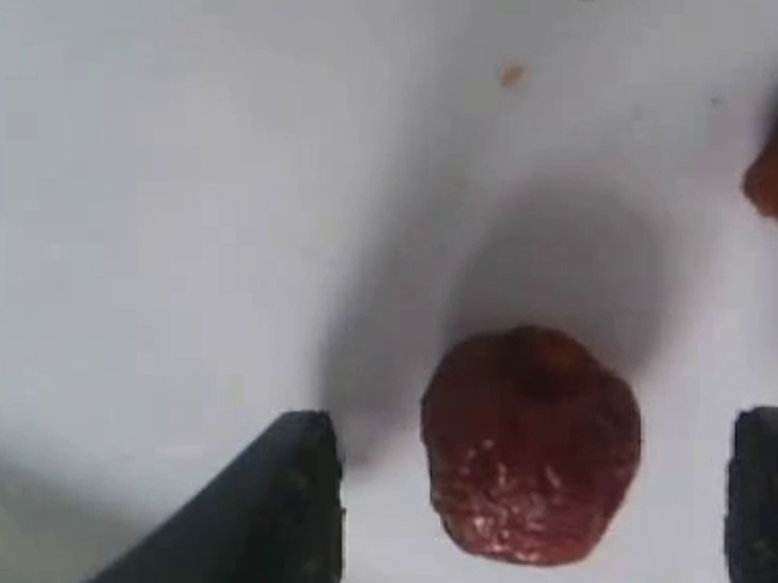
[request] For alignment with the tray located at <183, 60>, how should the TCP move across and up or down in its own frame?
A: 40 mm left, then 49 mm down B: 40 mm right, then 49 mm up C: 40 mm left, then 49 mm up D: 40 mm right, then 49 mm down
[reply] C: 40 mm left, then 49 mm up
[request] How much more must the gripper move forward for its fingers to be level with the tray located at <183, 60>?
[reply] 12 mm
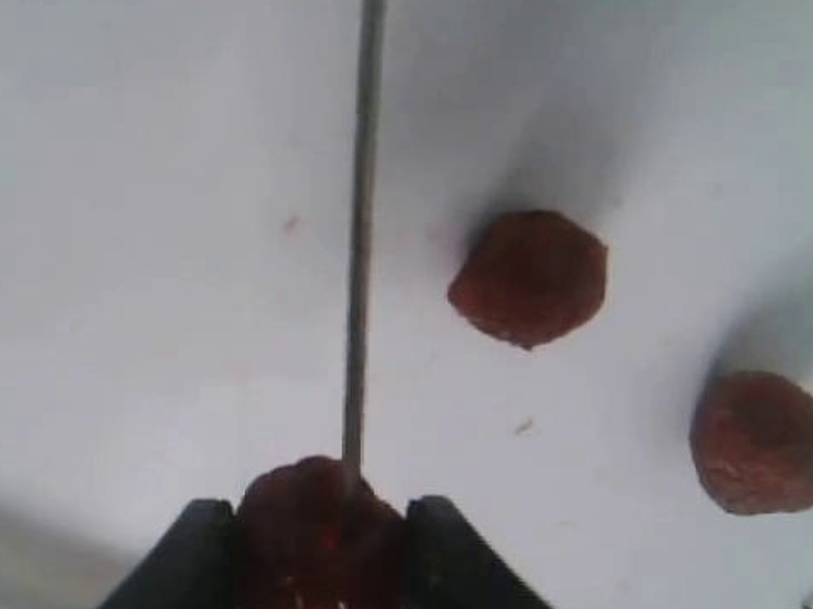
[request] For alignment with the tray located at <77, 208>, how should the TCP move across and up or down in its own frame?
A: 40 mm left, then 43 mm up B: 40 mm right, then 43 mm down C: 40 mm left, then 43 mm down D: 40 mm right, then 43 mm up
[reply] A: 40 mm left, then 43 mm up
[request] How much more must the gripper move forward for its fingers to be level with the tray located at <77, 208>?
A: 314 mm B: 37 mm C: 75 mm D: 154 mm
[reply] B: 37 mm
